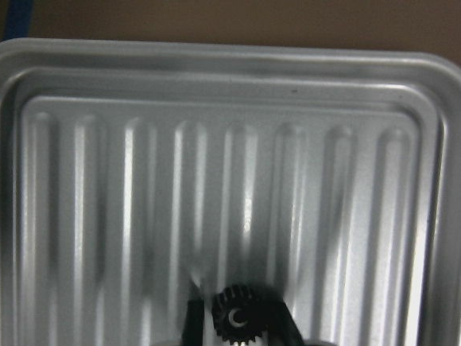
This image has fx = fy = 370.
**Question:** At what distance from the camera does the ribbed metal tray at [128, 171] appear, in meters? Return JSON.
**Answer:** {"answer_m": 0.147}

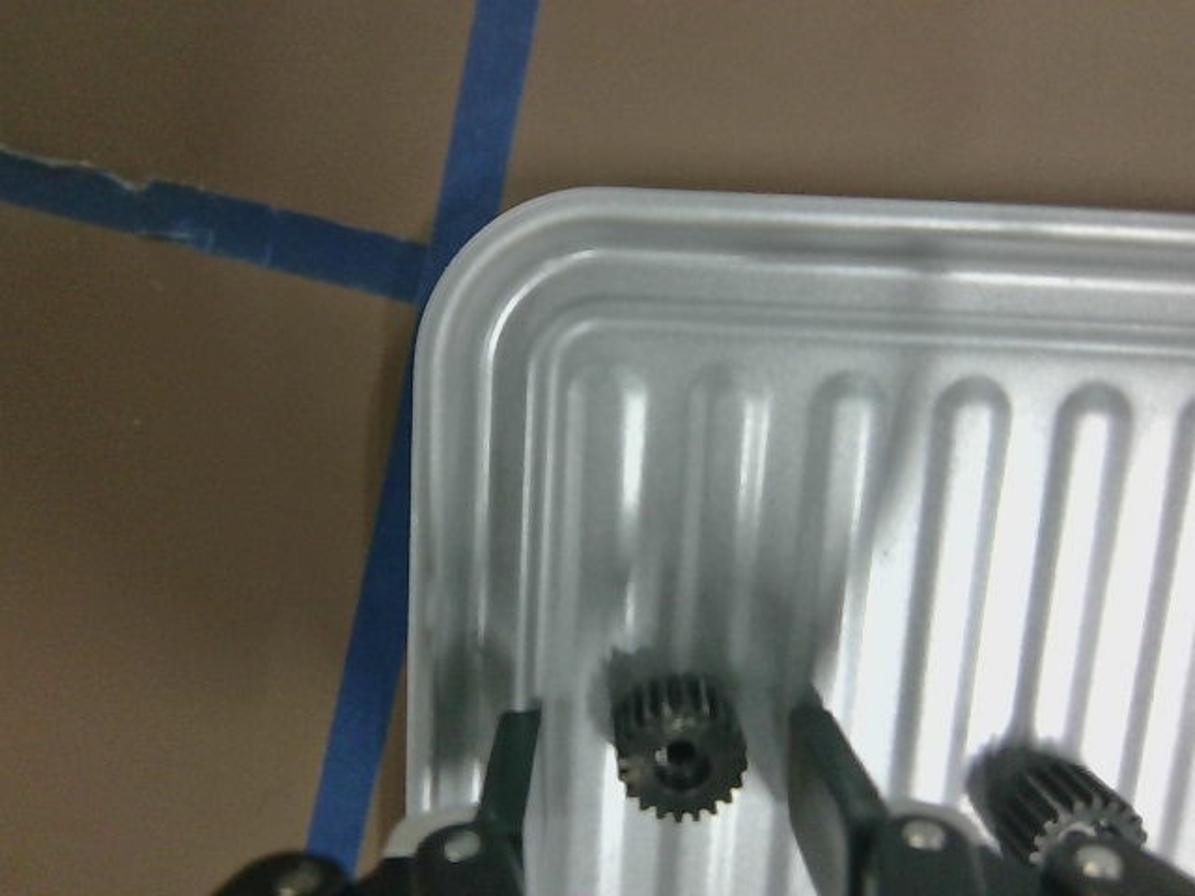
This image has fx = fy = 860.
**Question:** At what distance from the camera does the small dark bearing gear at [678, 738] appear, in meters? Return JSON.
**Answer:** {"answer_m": 0.140}

